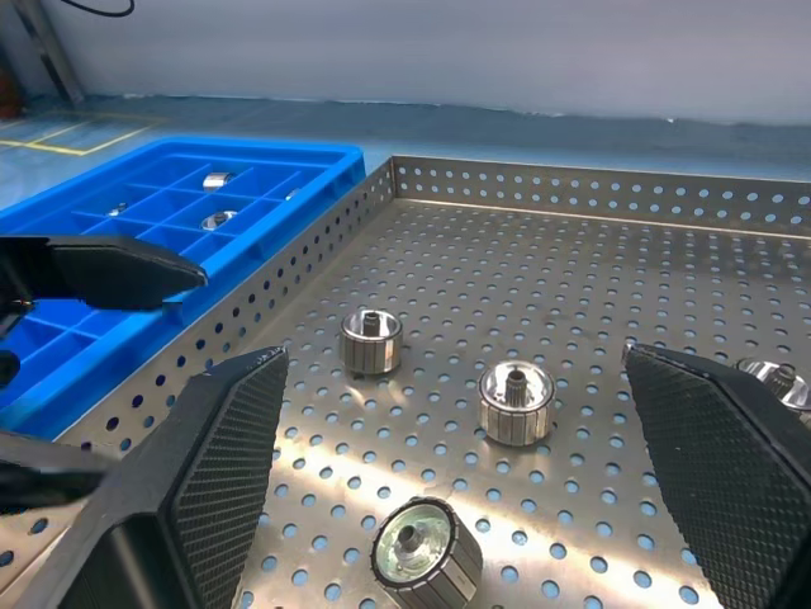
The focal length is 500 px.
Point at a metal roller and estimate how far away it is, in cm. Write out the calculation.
Pixel: (426, 555)
Opposite edges: (371, 553), (480, 553)
Apparent size = 480 - 371 = 109 px
Actual size: about 4.1 cm
Distance = focal length * actual size / apparent size = 500 * 4.1 / 109 = 18.8 cm
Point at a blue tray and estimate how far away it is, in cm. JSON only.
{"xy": [156, 171], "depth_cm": 58.4}
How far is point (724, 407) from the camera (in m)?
0.07
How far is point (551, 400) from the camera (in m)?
0.24
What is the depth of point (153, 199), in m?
0.49
